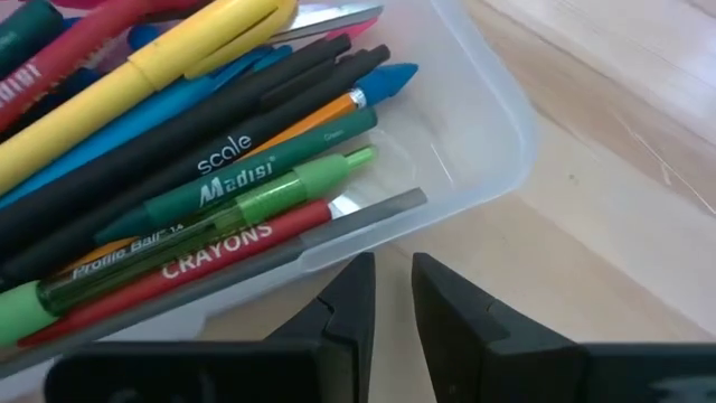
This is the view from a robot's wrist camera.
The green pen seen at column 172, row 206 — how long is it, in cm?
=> about 8.9 cm
